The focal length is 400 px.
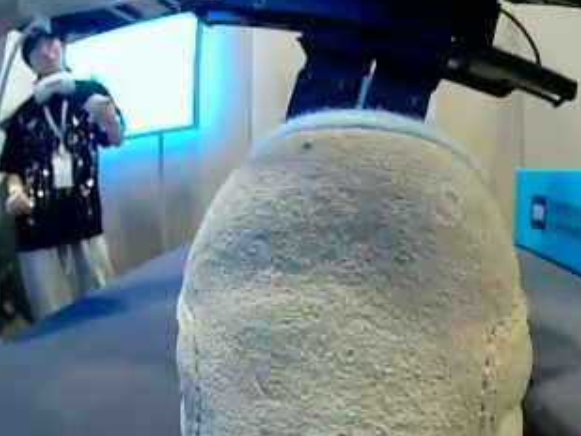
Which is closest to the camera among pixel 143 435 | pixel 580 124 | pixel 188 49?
pixel 143 435

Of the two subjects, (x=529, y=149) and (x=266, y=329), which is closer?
(x=266, y=329)

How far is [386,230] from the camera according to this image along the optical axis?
0.235 ft

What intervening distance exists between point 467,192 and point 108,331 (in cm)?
33.6

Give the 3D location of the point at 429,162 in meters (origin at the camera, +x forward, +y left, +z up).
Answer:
(0.075, -0.027, 0.012)

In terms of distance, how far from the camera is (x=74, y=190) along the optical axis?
1326 mm

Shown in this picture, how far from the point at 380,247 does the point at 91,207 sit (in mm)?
1559

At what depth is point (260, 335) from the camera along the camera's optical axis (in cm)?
7.1

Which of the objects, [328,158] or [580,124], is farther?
[580,124]

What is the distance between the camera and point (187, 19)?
1.901m

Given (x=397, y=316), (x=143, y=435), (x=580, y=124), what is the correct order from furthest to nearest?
(x=580, y=124) > (x=143, y=435) > (x=397, y=316)

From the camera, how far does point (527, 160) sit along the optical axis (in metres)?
1.725

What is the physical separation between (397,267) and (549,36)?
2.206 m

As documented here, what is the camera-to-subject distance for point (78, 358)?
26.8 centimetres

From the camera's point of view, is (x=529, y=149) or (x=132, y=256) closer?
(x=529, y=149)

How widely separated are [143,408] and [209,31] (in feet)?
7.105

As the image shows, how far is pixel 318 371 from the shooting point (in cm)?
6.5

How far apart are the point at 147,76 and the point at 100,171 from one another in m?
0.565

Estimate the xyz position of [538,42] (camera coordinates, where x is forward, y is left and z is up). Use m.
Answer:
(1.616, -1.197, 0.991)

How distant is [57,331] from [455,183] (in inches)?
14.98

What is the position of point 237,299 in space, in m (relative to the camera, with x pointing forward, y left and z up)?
(0.075, 0.010, -0.015)

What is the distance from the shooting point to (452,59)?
11.2cm

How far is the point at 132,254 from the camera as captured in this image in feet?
6.700
